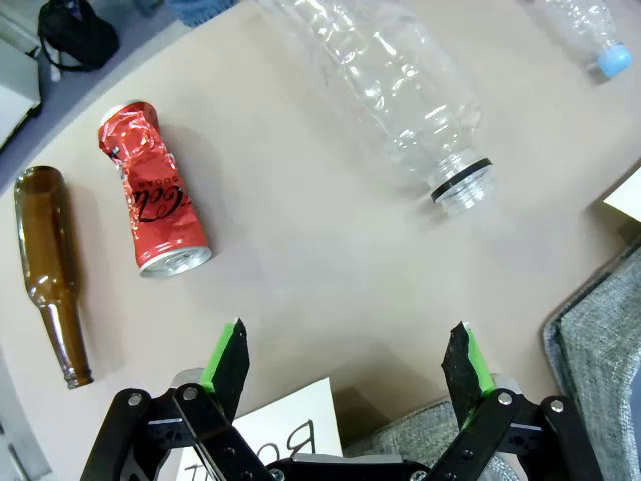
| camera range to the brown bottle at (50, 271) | 24 centimeters |
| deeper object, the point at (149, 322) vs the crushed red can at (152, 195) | the point at (149, 322) |
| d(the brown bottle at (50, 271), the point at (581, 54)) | 48 centimeters |
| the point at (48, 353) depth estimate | 28 centimeters |
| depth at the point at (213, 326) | 25 centimeters |
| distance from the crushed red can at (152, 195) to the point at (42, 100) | 167 centimeters |
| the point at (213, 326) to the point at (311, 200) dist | 12 centimeters |
